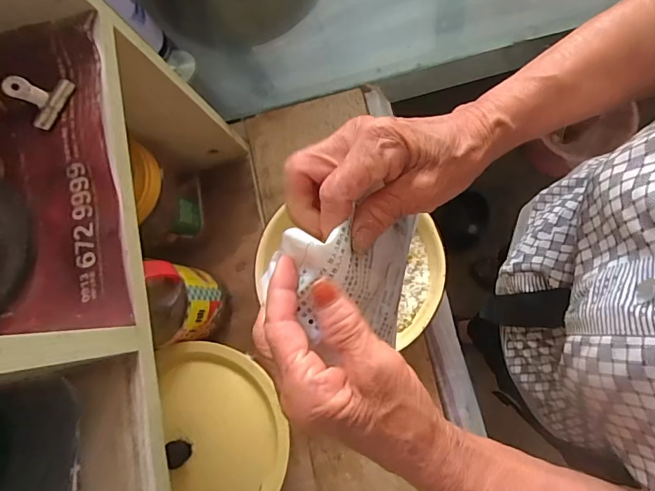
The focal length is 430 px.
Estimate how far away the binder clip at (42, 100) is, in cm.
30.7
